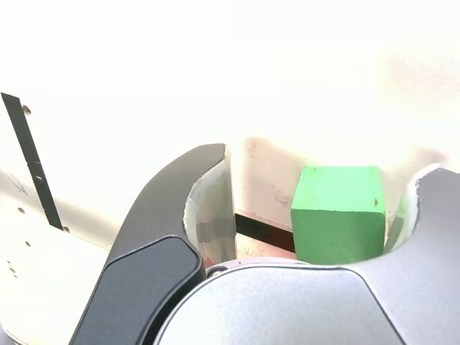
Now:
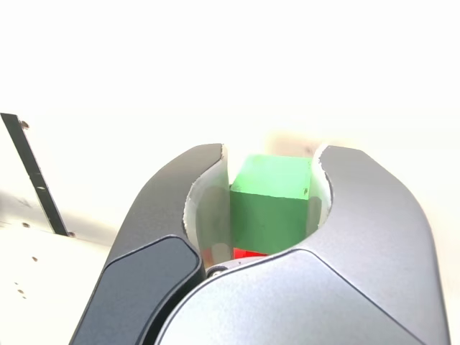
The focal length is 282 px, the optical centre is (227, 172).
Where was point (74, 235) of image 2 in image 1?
[68, 230]
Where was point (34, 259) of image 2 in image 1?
[28, 244]
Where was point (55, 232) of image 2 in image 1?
[50, 224]
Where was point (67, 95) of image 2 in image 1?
[73, 85]
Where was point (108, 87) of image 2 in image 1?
[118, 84]
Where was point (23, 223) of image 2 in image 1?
[18, 208]
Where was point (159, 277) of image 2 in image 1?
on the gripper
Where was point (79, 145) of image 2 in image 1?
[81, 141]
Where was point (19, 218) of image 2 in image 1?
[14, 201]
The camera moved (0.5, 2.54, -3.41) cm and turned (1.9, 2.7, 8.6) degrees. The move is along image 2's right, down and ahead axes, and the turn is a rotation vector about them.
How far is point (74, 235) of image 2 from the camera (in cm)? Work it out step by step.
Match in image 1: (68, 230)
Lens distortion: small
Corrected for the turn = (68, 230) rotated by (-1.9, -2.7, -8.6) degrees = (60, 267)
Shift in y = 267 - 235 = 32 px
Pixels from centre = 267 - 172 = 95 px
Depth = (focal length * move down - pixels from centre * move ahead) / shift = (282 * 2.54 - 95 * (-3.41)) / 32 = (716.28 - (-323.95)) / 32 = 1040.23 / 32 = 32.5 cm
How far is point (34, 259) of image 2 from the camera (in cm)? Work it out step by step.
Match in image 1: (28, 244)
Lens distortion: small
Corrected for the turn = (28, 244) rotated by (-1.9, -2.7, -8.6) degrees = (20, 288)
Shift in y = 288 - 259 = 29 px
Pixels from centre = 288 - 172 = 116 px
Depth = (focal length * move down - pixels from centre * move ahead) / shift = (282 * 2.54 - 116 * (-3.41)) / 29 = (716.28 - (-395.56)) / 29 = 1111.84 / 29 = 38.3 cm
